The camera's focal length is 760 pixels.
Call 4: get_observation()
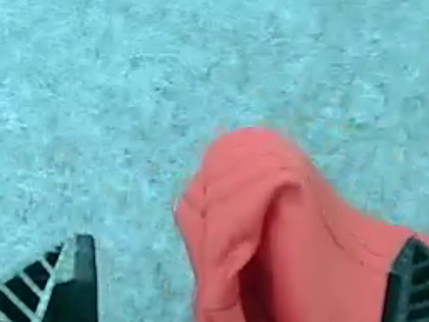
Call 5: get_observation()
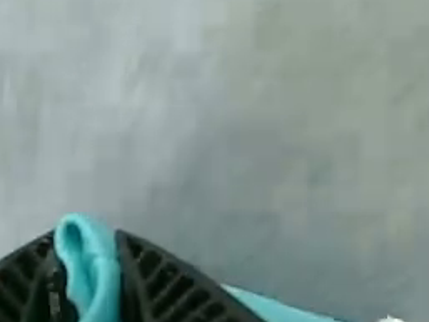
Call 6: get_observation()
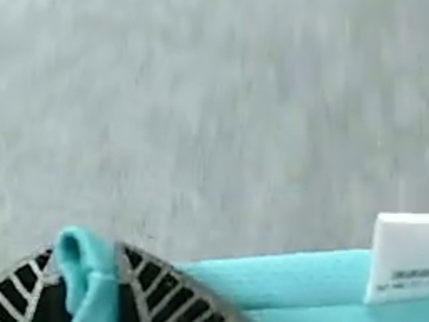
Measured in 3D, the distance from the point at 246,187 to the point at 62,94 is 0.08 m.
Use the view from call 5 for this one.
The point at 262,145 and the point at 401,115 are 0.04 m apart.
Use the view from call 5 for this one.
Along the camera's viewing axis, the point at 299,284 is 0.24 m out.
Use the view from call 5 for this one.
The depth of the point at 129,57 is 0.21 m.
